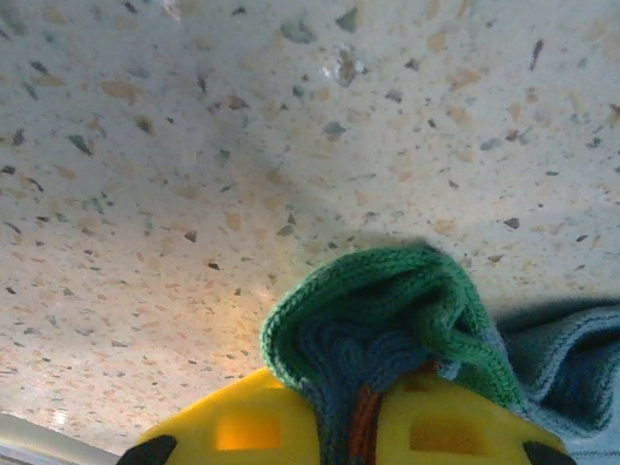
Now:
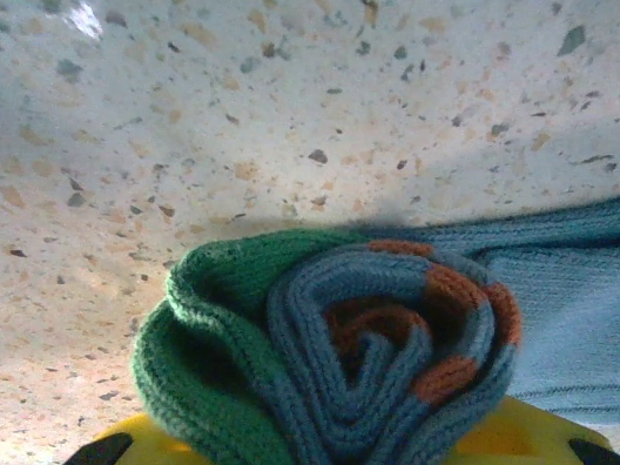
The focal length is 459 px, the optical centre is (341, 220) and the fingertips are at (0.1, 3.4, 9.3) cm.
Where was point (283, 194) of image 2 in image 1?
[467, 249]
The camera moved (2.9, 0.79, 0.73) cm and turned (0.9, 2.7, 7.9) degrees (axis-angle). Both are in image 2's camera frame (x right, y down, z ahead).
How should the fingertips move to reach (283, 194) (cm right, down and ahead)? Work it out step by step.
In image 1: (467, 249)
Lens distortion: small
With the camera's turn undone = (467, 249) rotated by (-0.9, -2.7, -7.9) degrees = (447, 240)
Shift in x = 447 - 283 = 164 px
Pixels from centre = 447 - 341 = 106 px
Depth = (focal length · move right - pixels from centre · move ahead) / shift = (459 · 2.9 - 106 · 0.73) / 164 = (1331.1 - 77.38) / 164 = 1253.72 / 164 = 7.6 cm
Right of the camera = (x - centre x) · depth / focal length = (283 - 341) · 7.6 / 459 = -1.0 cm
Down from the camera = (y - centre y) · depth / focal length = (194 - 220) · 7.6 / 459 = -0.4 cm
From the fingertips = (right, down, depth) - fingertips = (-1.0, -0.4, 7.6) - (0.1, 3.4, 9.3) = (-1.1, -3.8, -1.7) cm
Between the fingers? no
